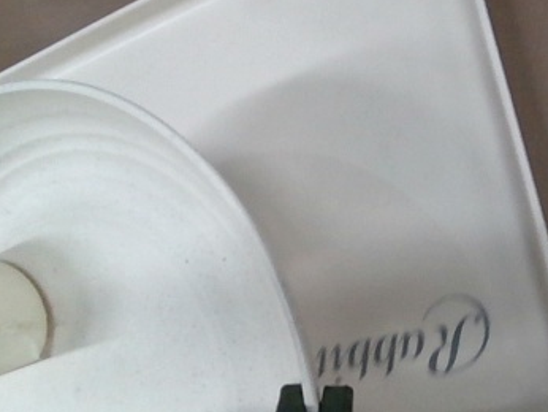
Find a plate and give the pixel. (Use NOT_FOUND if it's out of view.) (130, 255)
Report the point-to-point distance between the surface at (338, 3) and the surface at (475, 146). 3.2 inches
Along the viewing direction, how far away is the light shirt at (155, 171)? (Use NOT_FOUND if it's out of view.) NOT_FOUND
Find any tray. Give the pixel, then the depth in inches. (Use NOT_FOUND if it's out of view.) (384, 129), 9.2 inches
